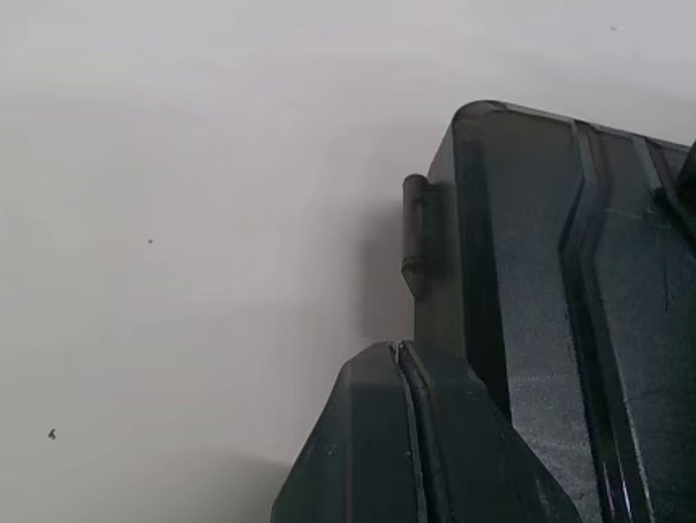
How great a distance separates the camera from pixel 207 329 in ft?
0.388

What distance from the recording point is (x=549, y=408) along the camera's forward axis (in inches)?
3.67

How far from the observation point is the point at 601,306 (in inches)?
4.32

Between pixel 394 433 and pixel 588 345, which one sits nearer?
pixel 394 433

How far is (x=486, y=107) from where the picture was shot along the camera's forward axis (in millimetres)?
143

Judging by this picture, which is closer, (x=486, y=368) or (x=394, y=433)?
(x=394, y=433)

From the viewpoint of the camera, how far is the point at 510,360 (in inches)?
3.85

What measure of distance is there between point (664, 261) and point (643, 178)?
0.023 m

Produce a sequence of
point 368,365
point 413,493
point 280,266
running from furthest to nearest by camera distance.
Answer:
point 280,266, point 368,365, point 413,493

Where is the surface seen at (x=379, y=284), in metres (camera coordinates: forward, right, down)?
(0.137, 0.007, 0.005)

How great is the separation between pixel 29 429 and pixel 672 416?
10.1cm

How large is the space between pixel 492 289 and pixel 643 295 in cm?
2.9

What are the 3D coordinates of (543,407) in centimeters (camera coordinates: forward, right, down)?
(9.3, 2.9, 2.2)

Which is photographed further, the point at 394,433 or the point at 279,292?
the point at 279,292

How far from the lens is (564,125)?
14.4 cm

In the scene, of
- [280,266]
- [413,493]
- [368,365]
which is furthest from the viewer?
[280,266]

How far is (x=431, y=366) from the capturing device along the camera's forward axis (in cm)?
8.1

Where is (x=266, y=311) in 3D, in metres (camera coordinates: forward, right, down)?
(0.124, -0.016, 0.010)

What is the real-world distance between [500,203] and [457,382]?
56 mm

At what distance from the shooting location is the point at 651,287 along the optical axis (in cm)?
11.6

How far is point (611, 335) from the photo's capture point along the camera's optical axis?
10.6cm

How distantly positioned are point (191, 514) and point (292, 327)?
4.1 centimetres
